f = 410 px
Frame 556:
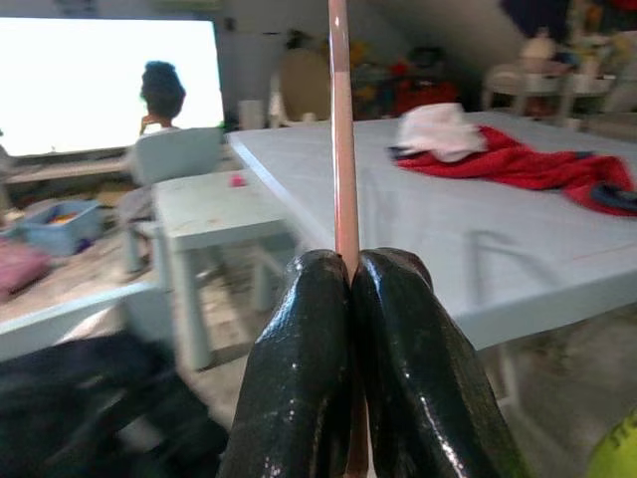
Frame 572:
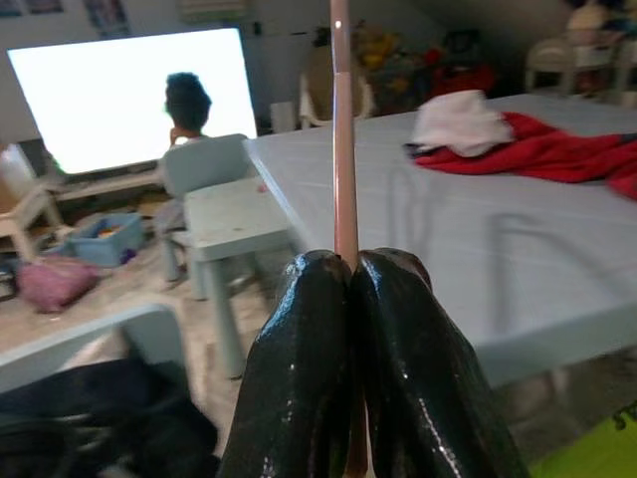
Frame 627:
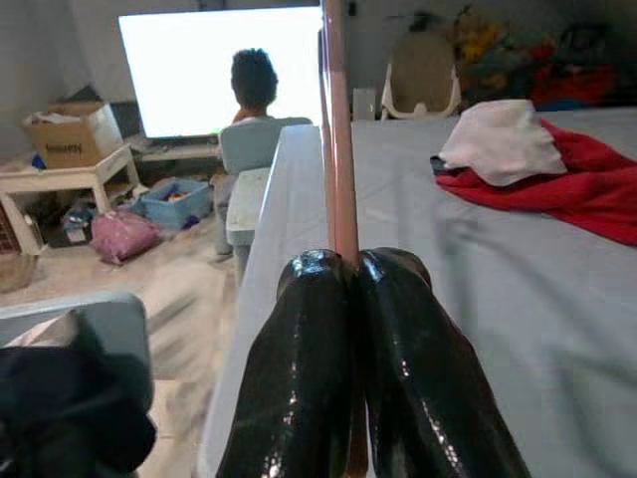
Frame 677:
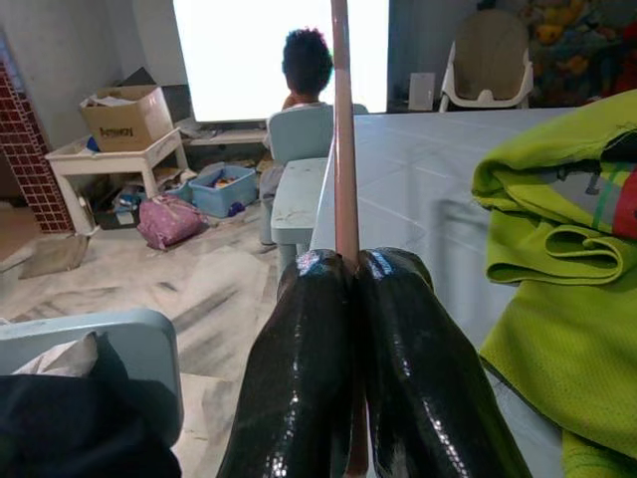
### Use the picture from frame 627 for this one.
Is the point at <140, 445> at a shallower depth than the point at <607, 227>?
no

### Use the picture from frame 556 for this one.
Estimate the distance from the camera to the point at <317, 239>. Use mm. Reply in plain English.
460 millimeters, roughly.

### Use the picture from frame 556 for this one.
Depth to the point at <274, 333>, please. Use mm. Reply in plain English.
It's about 65 millimeters away.

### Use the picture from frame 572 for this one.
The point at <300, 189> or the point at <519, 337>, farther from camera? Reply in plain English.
It's the point at <300, 189>.

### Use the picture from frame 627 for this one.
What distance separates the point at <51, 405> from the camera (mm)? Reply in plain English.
Maybe 386 millimeters.

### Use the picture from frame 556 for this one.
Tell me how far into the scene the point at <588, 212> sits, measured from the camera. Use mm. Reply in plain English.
492 millimeters, roughly.

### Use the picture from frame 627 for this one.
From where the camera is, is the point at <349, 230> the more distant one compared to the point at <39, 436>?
no

